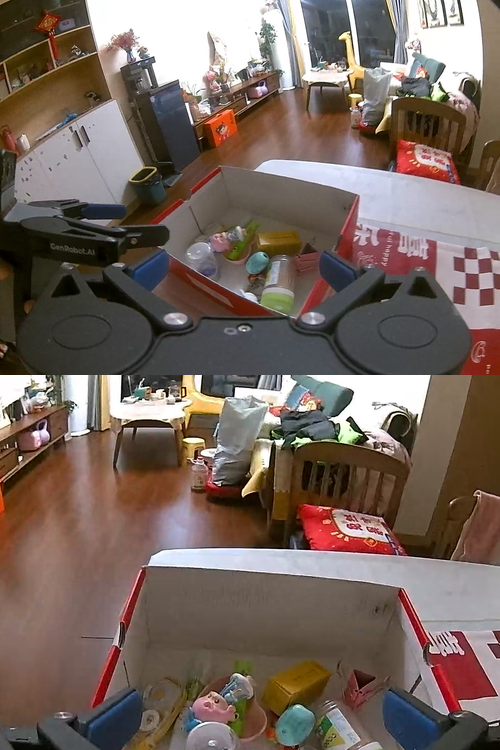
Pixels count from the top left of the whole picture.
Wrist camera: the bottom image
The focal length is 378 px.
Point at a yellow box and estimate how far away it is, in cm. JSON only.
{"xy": [297, 683], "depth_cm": 34.9}
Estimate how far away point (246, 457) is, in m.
2.359
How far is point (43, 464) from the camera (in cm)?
295.0
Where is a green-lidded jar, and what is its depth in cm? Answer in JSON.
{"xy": [348, 736], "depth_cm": 30.6}
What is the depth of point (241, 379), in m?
4.176
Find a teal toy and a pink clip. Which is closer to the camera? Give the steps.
Teal toy: at (295, 724), depth ~ 31.9 cm
Pink clip: at (360, 686), depth ~ 36.2 cm
Comparison: 31.9 < 36.2
Closer: teal toy
